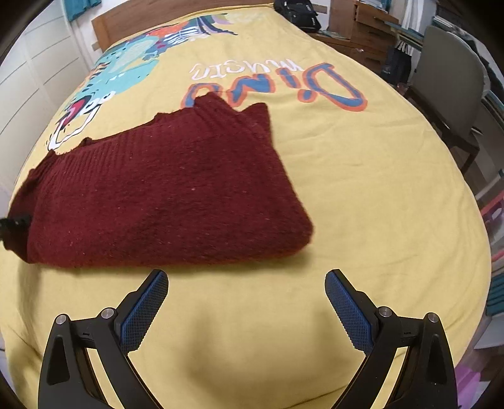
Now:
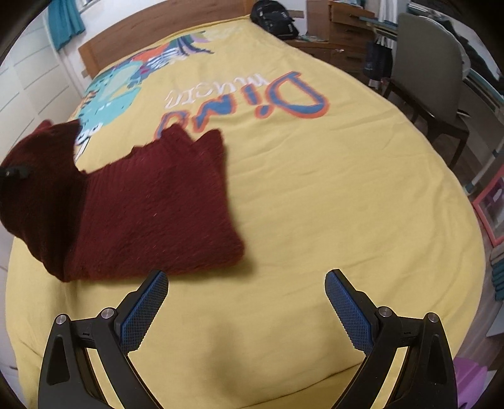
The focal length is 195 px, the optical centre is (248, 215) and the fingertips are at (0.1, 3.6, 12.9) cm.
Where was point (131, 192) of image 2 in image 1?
[158, 161]
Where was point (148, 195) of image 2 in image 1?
[182, 166]
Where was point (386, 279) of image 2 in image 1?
[423, 278]
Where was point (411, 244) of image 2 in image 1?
[440, 247]
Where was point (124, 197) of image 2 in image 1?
[148, 167]
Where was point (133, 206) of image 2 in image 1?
[161, 178]
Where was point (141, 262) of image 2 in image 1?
[173, 247]
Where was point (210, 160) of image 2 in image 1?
[264, 133]
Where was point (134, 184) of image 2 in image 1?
[161, 152]
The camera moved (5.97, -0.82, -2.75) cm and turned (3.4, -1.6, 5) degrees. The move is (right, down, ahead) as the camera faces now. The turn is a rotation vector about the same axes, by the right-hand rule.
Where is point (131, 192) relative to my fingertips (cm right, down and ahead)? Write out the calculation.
Same point in image 1: (158, 161)
Lens distortion: too large to triangulate
Depth ≈ 23.2 cm
Right of the camera ≈ -16.0 cm
Down from the camera ≈ -3.2 cm
From the fingertips = (right, down, depth) − fingertips = (-16.0, -3.2, 23.2) − (0.1, 3.6, 12.9) = (-16.1, -6.8, 10.3) cm
Would the fingertips close on that exact spot? no
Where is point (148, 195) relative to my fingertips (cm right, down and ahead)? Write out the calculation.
Same point in image 1: (182, 166)
Lens distortion: too large to triangulate
Depth ≈ 22.4 cm
Right of the camera ≈ -12.7 cm
Down from the camera ≈ -2.6 cm
From the fingertips = (right, down, depth) − fingertips = (-12.7, -2.6, 22.4) − (0.1, 3.6, 12.9) = (-12.8, -6.2, 9.5) cm
Would the fingertips close on that exact spot? no
